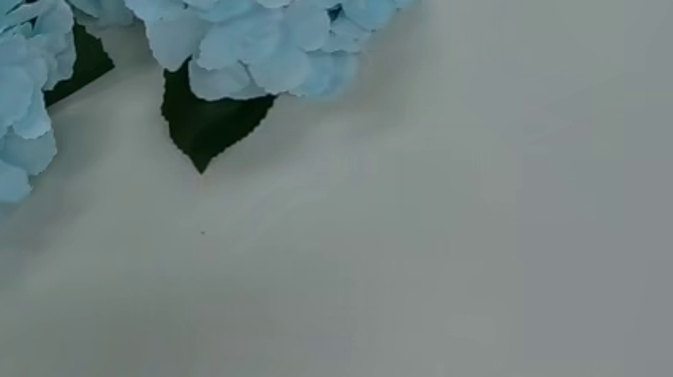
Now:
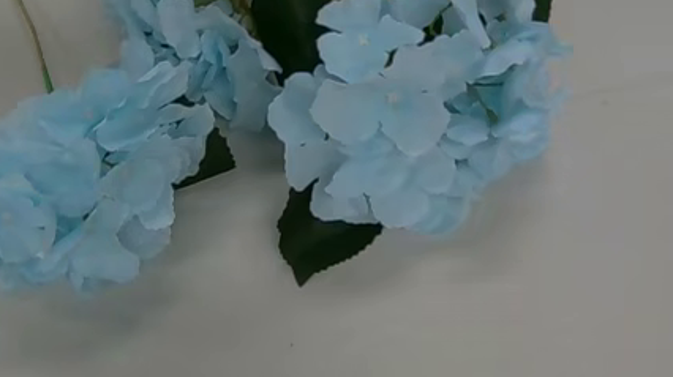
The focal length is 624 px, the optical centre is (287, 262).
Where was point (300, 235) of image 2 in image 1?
[191, 121]
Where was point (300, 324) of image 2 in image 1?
[209, 210]
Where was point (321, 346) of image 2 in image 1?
[234, 227]
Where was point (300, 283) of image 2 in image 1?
[201, 170]
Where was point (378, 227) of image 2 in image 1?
[269, 99]
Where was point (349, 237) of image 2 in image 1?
[242, 114]
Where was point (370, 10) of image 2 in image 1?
out of view
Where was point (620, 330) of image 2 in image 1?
[519, 154]
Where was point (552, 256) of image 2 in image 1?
[444, 94]
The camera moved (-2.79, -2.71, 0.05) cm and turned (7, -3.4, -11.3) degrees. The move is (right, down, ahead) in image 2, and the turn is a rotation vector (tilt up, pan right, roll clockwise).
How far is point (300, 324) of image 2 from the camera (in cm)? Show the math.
In image 1: (209, 210)
Lens distortion: small
Corrected for the turn = (209, 210) rotated by (-7, 3.4, 11.3) degrees = (251, 275)
Disparity in x = 251 - 300 = -49 px
Pixels from centre = 251 - 287 = -36 px
Depth = (focal length * move right - pixels from centre * move ahead) / disparity = (624 * (-2.79) - (-36) * 0.05) / (-49) = (-1740.96 - (-1.8)) / (-49) = -1739.16 / (-49) = 35.5 cm
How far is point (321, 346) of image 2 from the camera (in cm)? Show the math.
In image 1: (234, 227)
Lens distortion: small
Corrected for the turn = (234, 227) rotated by (-7, 3.4, 11.3) degrees = (271, 297)
Disparity in x = 271 - 321 = -50 px
Pixels from centre = 271 - 287 = -16 px
Depth = (focal length * move right - pixels from centre * move ahead) / disparity = (624 * (-2.79) - (-16) * 0.05) / (-50) = (-1740.96 - (-0.8)) / (-50) = -1740.16 / (-50) = 34.8 cm
